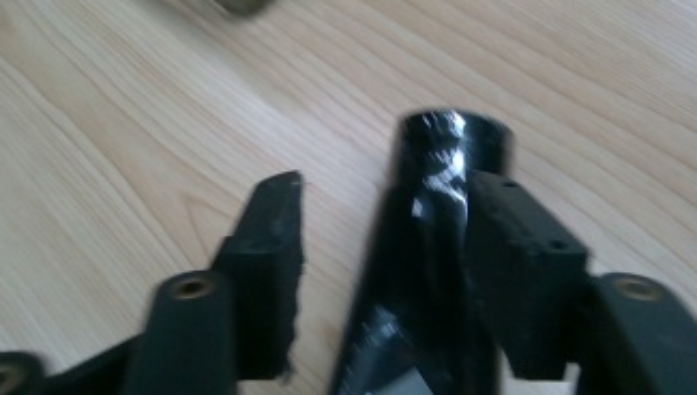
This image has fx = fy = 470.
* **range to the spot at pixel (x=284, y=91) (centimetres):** 18.7
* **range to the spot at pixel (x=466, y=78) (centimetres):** 18.0
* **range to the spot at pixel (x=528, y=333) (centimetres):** 7.3
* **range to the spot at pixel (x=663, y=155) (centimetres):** 16.1
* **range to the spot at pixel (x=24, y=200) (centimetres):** 18.1
